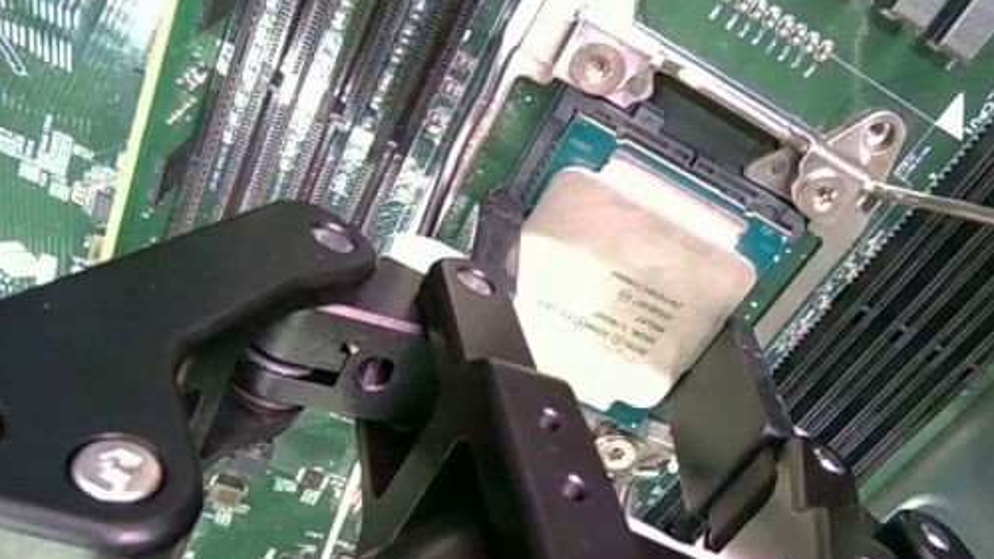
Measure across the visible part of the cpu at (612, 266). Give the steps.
Real span ≈ 4.3 cm
Edges: (524, 222), (724, 323)
Span in the image = √((724 - 524)² + (323 - 222)²) = 224 px
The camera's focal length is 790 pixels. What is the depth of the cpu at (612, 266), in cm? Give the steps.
Depth = focal length × real span / span in the image = 790 × 4.3 / 224 = 15.2 cm
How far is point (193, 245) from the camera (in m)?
0.091
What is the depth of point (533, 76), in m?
0.129
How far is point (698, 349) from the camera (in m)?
0.152
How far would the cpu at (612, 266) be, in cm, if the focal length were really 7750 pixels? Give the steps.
Depth = focal length × real span / span in the image = 7750 × 4.3 / 224 = 148.8 cm
